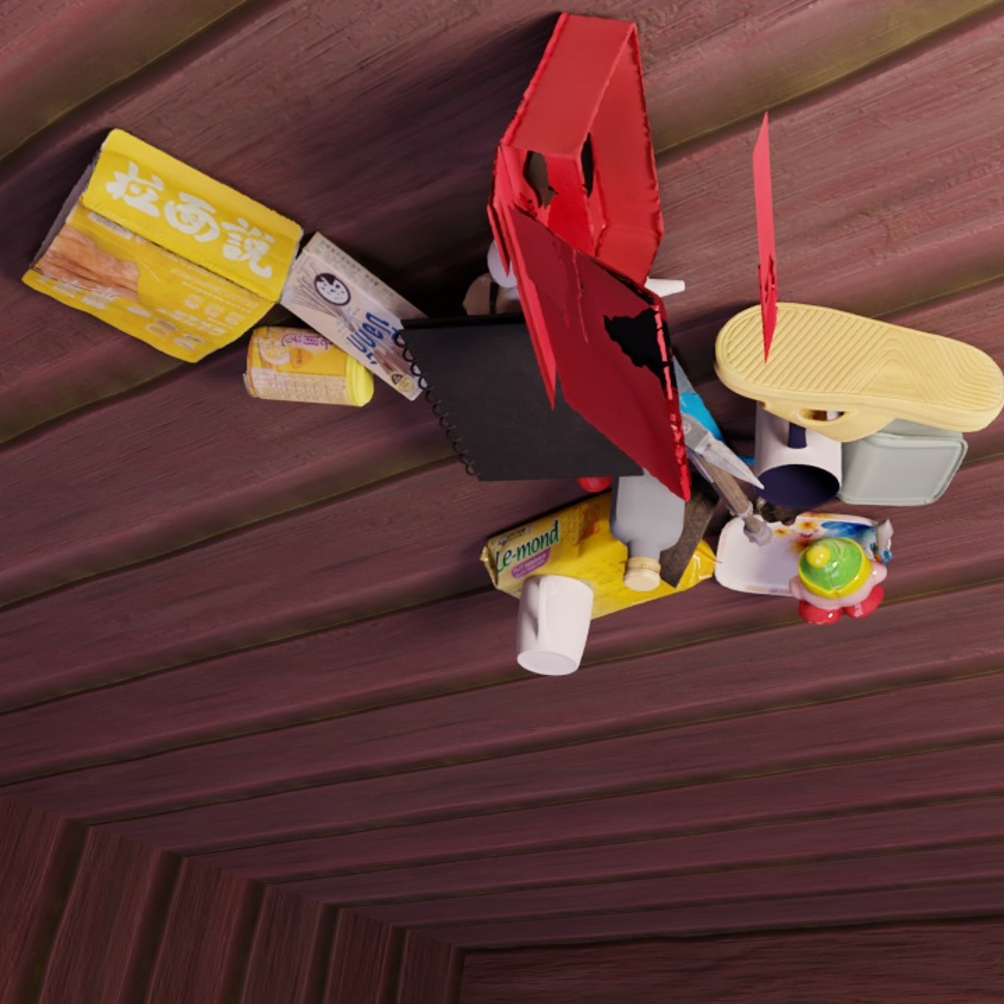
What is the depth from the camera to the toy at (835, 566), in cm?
137.4
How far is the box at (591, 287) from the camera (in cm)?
85.3
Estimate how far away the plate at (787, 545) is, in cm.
144.7
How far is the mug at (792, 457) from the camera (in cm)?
116.7
